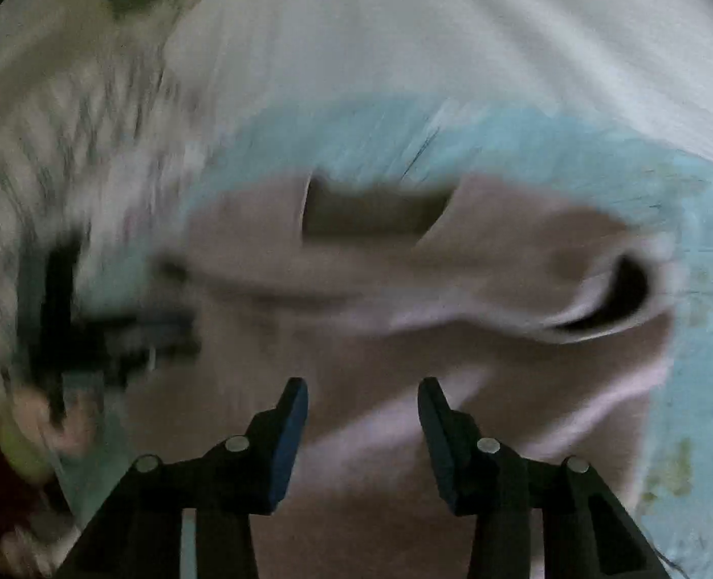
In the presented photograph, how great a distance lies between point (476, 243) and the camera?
0.773 ft

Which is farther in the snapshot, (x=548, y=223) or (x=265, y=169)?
(x=265, y=169)

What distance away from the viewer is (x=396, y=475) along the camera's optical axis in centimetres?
15.2

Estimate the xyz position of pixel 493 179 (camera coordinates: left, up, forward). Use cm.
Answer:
(-13.1, 10.7, 26.9)

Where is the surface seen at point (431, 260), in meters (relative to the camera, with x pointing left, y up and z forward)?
(-0.059, 0.023, 0.241)

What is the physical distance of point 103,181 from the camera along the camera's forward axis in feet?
1.629

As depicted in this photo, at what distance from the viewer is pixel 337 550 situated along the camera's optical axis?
5.14 inches

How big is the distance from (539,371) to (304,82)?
0.488m

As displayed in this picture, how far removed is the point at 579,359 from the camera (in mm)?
155

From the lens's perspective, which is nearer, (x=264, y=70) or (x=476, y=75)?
(x=476, y=75)

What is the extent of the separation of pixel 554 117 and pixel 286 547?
1.529 ft

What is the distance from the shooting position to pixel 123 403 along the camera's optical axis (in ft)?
0.735

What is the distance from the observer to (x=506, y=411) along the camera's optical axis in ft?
0.498

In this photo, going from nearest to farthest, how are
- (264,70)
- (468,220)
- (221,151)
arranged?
(468,220), (264,70), (221,151)

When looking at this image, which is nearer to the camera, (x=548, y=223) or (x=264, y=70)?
(x=548, y=223)

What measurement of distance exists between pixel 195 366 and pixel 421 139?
342mm

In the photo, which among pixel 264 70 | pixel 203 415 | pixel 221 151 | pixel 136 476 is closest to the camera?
pixel 136 476

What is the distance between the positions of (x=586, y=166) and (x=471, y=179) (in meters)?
0.128

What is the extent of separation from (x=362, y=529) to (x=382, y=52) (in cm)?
47.5

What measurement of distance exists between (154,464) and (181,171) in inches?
26.29

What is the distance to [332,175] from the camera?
0.375m

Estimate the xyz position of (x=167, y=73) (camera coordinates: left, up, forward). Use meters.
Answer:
(0.465, 0.542, 0.527)

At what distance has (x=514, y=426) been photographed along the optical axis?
0.144m
